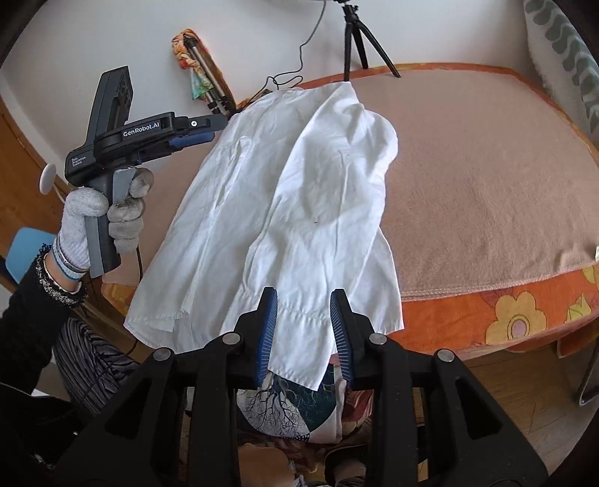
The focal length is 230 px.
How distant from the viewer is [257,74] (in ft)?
1.820

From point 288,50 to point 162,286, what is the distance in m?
0.634

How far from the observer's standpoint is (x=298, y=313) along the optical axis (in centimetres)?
19.0

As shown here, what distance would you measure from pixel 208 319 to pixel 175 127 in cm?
19.8

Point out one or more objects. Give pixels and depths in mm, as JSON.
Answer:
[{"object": "sleeve cuff", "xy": [300, 360], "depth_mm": 170}]

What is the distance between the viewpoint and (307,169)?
29.4cm

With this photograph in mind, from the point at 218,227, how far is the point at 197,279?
7.9 cm

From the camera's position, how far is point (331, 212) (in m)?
0.228

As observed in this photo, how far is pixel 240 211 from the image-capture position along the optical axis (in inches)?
11.95

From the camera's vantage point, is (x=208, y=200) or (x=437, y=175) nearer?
(x=437, y=175)

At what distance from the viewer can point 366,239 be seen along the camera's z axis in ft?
0.678

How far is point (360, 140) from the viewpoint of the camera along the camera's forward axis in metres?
0.289

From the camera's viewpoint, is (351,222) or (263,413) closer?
(351,222)

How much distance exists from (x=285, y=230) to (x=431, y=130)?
244 mm

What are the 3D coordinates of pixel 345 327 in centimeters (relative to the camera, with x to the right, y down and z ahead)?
(1.8, 3.5, 8.4)

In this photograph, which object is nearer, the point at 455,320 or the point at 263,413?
the point at 455,320

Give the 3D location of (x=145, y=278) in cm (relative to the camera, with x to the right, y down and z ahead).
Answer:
(-22.8, 6.2, 28.5)

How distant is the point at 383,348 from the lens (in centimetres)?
6.9
